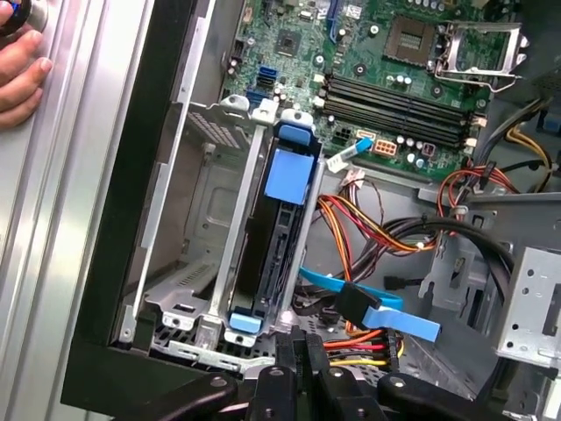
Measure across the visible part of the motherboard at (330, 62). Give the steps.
Physical size ≈ 24.3 cm
Endpoints: (234, 43), (489, 95)
Size in pixels = √((489 - 234)² + (95 - 43)²) = 260 px
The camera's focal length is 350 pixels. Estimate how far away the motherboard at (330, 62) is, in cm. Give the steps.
Depth = focal length · physical size / size in pixels = 350 · 24.3 / 260 = 32.7 cm
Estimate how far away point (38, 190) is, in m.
0.35
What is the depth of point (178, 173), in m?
0.27
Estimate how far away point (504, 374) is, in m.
0.20
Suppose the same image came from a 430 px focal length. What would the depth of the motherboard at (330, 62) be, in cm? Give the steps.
Depth = focal length · physical size / size in pixels = 430 · 24.3 / 260 = 40.2 cm
